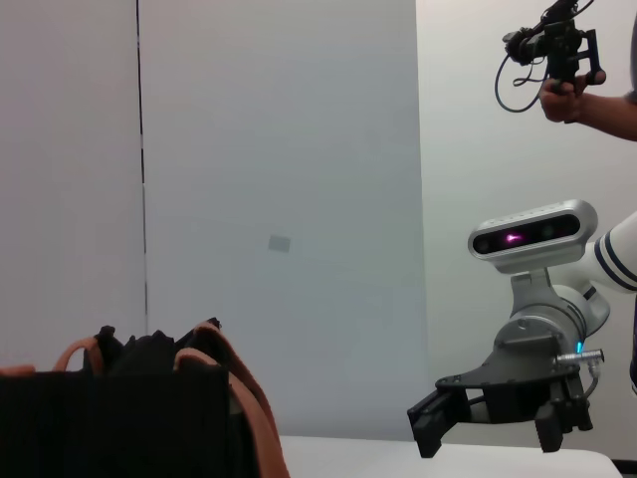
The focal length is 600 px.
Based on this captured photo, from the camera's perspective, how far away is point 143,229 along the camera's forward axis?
88.1 cm

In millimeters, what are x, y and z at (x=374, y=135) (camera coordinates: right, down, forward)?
(87, -147, 840)

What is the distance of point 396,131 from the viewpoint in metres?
0.84

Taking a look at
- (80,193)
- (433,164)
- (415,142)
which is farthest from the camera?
(433,164)

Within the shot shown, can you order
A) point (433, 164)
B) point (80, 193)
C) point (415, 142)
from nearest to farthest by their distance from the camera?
point (80, 193) < point (415, 142) < point (433, 164)

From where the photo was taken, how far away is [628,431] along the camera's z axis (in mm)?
2001

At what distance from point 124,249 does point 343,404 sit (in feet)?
1.21

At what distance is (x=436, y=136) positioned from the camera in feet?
6.38

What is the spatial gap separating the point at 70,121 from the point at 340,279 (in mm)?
399

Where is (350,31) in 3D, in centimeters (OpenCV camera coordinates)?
(5.4, -29.1, 84.3)

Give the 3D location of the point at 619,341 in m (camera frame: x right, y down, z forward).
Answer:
(0.999, 0.323, 1.989)

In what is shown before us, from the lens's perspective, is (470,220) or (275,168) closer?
(275,168)

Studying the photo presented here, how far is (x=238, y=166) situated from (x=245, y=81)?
12.1cm

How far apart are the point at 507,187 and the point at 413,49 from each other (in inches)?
47.25

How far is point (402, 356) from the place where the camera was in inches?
32.84

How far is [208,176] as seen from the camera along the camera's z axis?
870 mm

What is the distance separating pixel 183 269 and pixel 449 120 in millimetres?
1299

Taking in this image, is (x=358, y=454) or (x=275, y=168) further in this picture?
(x=275, y=168)

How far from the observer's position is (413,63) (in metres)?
0.83

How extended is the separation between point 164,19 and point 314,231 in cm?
37.1

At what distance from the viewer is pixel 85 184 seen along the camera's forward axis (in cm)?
74.6

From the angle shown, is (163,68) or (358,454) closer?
(358,454)

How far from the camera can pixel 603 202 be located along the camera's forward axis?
189.6cm
